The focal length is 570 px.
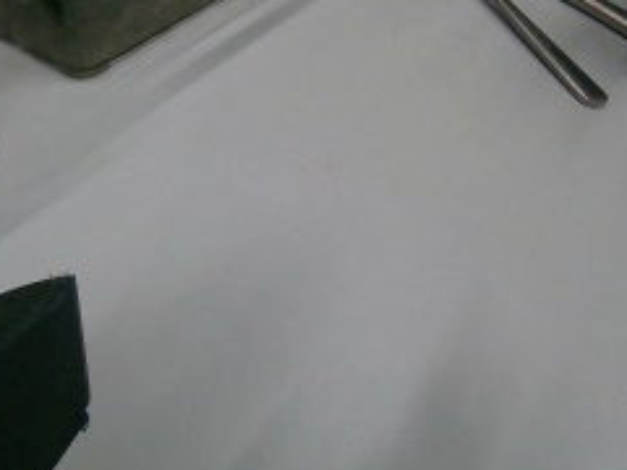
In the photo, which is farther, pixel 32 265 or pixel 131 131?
pixel 131 131

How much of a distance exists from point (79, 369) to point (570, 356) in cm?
14.0

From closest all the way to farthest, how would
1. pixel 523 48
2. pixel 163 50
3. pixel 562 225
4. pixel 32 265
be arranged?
pixel 32 265
pixel 562 225
pixel 163 50
pixel 523 48

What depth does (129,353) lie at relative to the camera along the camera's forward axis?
15.2cm

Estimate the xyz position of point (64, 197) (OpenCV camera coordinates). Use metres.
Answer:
(-0.081, -0.012, 0.185)

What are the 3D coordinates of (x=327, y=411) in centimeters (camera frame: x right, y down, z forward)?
(0.4, 4.7, 14.8)

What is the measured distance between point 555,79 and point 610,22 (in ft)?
0.221

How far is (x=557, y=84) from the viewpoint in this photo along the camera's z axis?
257 millimetres

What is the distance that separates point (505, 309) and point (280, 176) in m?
0.087

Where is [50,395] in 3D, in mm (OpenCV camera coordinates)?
(-36, 22, 76)

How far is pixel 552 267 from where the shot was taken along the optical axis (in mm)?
188

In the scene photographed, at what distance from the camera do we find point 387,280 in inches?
6.99

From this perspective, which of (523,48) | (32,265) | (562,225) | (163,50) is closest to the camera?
(32,265)

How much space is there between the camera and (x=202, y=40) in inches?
9.80

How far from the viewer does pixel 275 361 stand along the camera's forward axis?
156mm

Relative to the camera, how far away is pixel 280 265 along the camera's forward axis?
0.177 m

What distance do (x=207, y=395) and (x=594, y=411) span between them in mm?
107

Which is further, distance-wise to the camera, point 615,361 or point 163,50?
point 163,50

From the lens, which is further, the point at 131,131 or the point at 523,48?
the point at 523,48

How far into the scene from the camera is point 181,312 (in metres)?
0.162

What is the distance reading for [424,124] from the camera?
0.753 ft

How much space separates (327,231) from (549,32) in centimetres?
17.9

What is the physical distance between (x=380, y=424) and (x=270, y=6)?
0.205 meters
